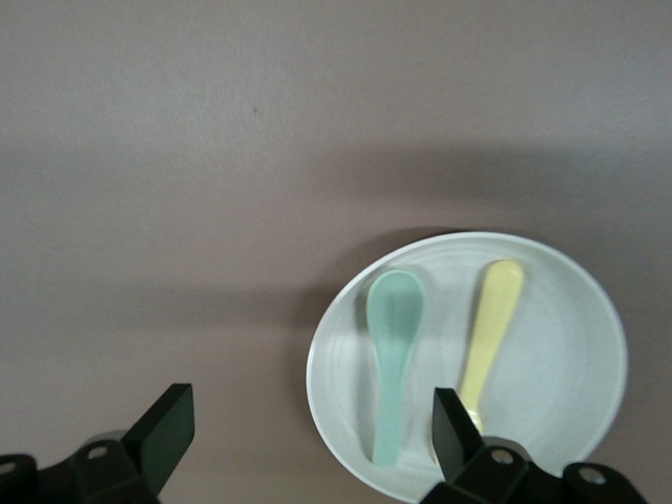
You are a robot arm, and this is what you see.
Query: My fingers vs the muted-green spoon at (397, 298): how far apart, left to right? (Unit: centimetres)
Result: It's 4.7 centimetres to the right.
Query: Tell me whether the pale plate at (551, 396) is left or right of the end effector.
Result: Easy: right.
Query: Forward distance along the gripper's pointing direction, fingertips to the pale plate at (551, 396)? (Unit: centimetres)
Result: 11.5 centimetres from the fingertips.
Query: Does the robot need to move its hand up or down, as its camera sees things, to point at the muted-green spoon at (397, 298)?
Result: Move up in the image.
